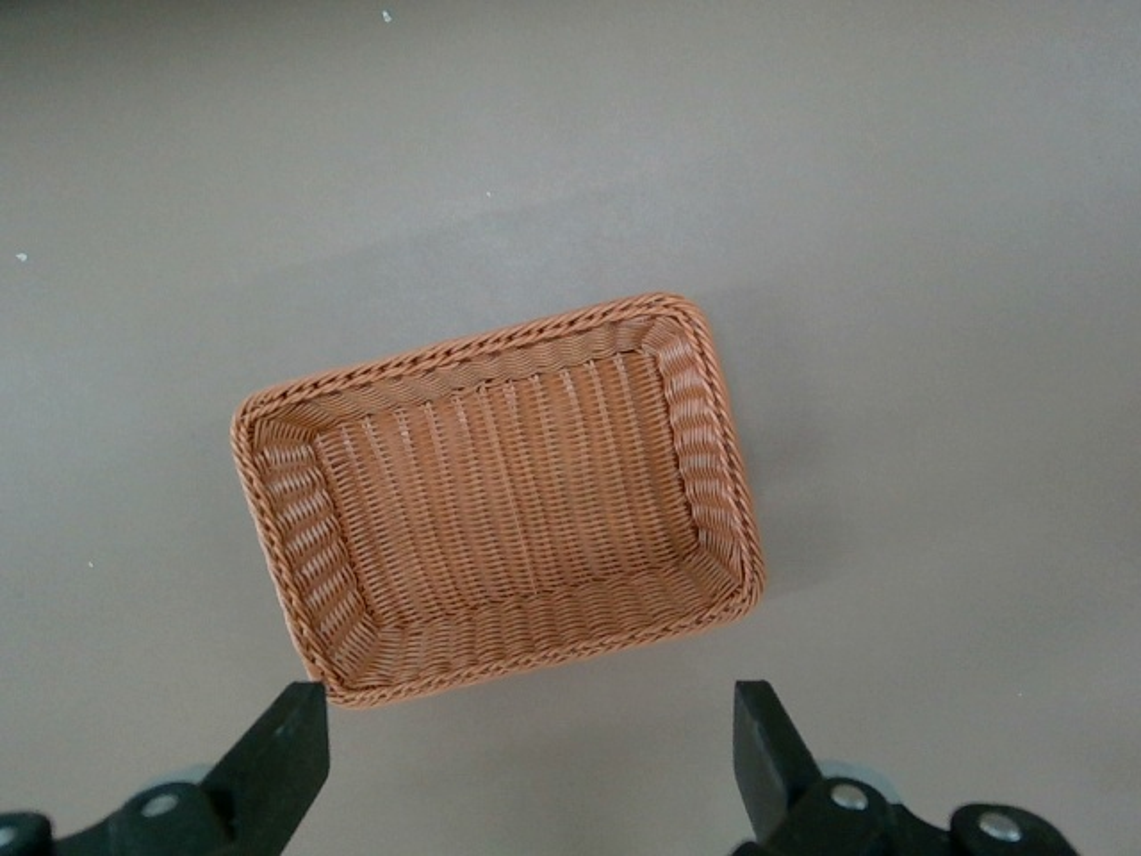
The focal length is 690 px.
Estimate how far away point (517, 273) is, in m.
0.526
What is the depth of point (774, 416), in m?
0.543
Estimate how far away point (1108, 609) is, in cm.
56.8
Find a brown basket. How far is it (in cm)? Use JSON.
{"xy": [517, 498], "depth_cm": 54.6}
